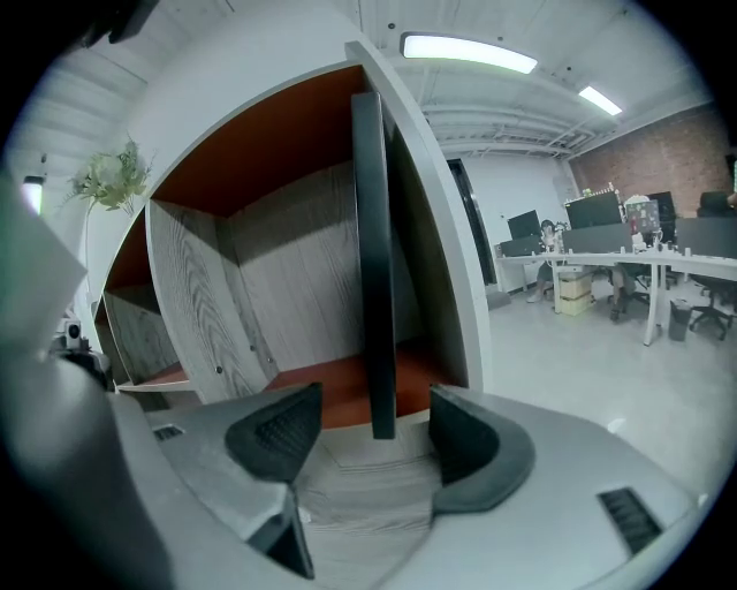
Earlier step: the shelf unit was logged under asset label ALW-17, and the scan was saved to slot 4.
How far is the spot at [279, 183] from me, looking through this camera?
about 7.9 inches
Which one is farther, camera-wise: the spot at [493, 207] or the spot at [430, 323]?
the spot at [493, 207]
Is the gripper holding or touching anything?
The gripper's jaws are open on either side of a thin, dark upright object, and it doesn't look like they are gripping it.
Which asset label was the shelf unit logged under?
The shelf unit was logged under asset label ALW-17.
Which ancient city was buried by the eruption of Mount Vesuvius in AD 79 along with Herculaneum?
Pompeii was buried along with Herculaneum in that eruption.
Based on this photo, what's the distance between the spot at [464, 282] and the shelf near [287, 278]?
about 8.7 inches
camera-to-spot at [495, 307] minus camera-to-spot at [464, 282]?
about 97.4 inches
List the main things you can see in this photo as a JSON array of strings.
["gripper", "shelf unit", "flat dark object", "green plant", "desks", "monitors", "office chairs", "ceiling lights", "brick wall"]
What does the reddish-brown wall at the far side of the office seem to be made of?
It seems to be made of brick.
